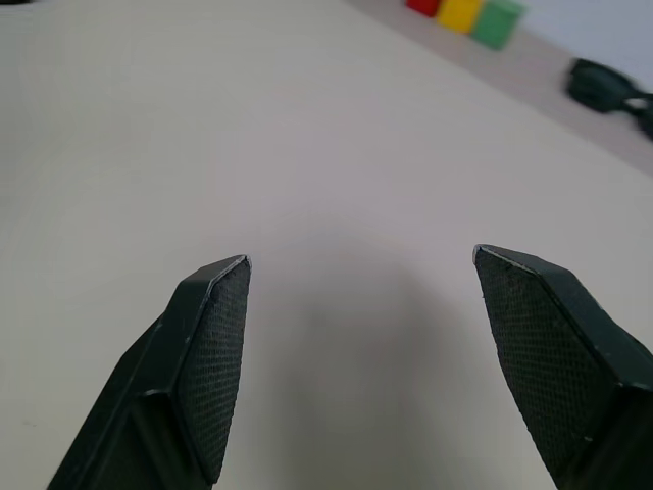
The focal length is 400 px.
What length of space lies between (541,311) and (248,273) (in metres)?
0.065

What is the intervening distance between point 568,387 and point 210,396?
5.9 cm

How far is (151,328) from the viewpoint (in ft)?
0.218

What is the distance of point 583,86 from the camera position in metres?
0.397

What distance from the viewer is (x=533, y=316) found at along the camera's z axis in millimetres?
73

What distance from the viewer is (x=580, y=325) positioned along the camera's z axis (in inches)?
2.47

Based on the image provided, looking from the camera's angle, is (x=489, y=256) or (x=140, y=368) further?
(x=489, y=256)

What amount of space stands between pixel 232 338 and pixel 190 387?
0.071 feet

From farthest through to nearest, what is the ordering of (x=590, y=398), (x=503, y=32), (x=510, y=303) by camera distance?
(x=503, y=32) → (x=510, y=303) → (x=590, y=398)

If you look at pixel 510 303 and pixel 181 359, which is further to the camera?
pixel 510 303

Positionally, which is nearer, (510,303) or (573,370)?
(573,370)

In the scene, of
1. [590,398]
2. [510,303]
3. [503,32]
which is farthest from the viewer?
[503,32]

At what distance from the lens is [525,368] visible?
0.076 meters

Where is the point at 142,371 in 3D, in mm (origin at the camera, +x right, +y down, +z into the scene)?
(-27, 19, 60)

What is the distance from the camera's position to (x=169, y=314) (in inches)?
2.68

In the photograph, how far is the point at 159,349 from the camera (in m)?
0.063

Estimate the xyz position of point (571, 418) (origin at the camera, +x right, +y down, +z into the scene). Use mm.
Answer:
(39, 28, 63)

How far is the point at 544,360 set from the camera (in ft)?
0.229

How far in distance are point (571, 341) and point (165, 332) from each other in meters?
0.065

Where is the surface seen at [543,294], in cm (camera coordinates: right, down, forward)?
(3.9, 0.9, 7.0)

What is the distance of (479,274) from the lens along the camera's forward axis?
0.337 feet
